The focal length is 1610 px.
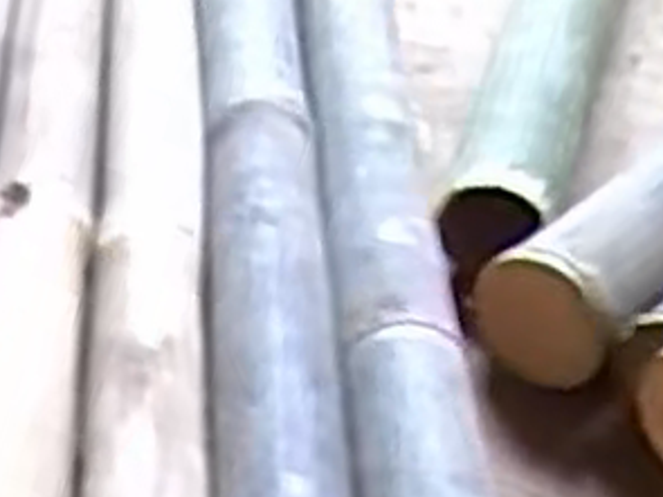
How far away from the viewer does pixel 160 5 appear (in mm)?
1015

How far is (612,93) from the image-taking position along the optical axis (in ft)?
3.596

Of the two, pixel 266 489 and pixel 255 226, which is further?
pixel 255 226

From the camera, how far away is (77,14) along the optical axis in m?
1.009

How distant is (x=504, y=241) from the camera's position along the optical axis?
879 millimetres

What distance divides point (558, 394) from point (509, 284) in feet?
0.222

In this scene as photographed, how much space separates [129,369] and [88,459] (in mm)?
53

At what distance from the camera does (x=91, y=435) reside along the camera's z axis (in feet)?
2.387

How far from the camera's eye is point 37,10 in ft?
3.342

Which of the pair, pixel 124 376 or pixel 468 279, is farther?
pixel 468 279

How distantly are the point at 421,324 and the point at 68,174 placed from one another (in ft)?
0.689

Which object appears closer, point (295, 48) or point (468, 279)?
point (468, 279)

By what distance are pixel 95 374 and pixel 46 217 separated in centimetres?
11.5

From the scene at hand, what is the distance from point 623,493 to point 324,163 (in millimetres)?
246

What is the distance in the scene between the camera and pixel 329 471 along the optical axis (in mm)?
729

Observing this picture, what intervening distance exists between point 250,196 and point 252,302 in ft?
0.304

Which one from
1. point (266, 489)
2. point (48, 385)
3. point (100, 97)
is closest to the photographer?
point (266, 489)

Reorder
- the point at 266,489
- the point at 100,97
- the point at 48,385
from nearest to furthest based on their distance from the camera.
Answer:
the point at 266,489
the point at 48,385
the point at 100,97

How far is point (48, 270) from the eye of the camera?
821 mm

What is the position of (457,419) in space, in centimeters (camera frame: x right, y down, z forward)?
(5.7, 7.8, 74.5)

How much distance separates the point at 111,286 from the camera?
80.4cm

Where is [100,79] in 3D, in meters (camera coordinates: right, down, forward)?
(-0.138, -0.101, 0.958)

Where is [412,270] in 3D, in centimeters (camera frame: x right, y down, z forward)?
(4.1, 1.2, 84.4)
